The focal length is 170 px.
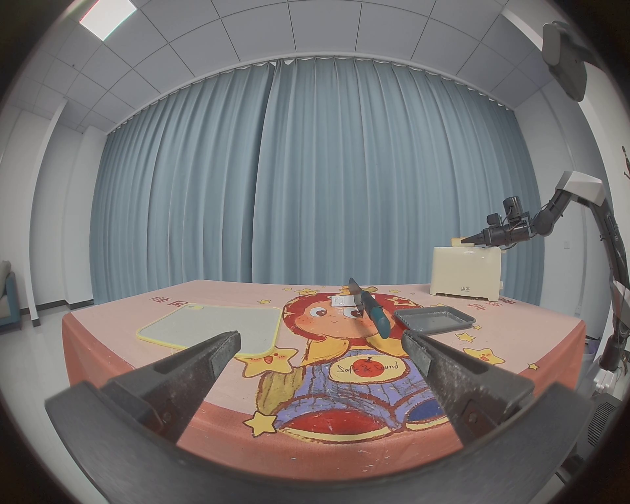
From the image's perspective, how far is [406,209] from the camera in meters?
1.14

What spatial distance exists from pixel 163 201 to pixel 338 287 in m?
1.72

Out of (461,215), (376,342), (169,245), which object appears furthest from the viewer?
(169,245)

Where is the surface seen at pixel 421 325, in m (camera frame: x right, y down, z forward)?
(0.207, 0.145, 0.283)

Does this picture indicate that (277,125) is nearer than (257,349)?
No

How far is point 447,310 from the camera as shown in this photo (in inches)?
12.95

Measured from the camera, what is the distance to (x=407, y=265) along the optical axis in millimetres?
1159

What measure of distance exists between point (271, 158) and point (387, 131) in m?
0.94

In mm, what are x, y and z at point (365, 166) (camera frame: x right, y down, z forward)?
(370, -616, 1149)

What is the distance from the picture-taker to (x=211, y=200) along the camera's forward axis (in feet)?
3.97

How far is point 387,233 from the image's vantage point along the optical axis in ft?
3.79

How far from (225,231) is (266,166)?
56.9 centimetres

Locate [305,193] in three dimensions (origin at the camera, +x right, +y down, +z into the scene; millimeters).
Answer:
(-65, -410, 1178)

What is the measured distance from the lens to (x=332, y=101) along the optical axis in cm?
115.8

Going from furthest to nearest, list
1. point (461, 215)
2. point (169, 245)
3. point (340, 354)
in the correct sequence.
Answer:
point (169, 245), point (461, 215), point (340, 354)

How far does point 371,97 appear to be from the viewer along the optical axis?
1.15 m

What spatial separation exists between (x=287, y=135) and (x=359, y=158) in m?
0.57

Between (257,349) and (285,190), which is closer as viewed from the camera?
(257,349)

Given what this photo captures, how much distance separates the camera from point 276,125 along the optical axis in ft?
3.90

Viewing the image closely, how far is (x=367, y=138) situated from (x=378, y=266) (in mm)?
969

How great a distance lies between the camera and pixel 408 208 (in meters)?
1.14

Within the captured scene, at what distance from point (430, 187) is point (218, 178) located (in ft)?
5.50

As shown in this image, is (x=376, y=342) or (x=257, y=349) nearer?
(x=257, y=349)
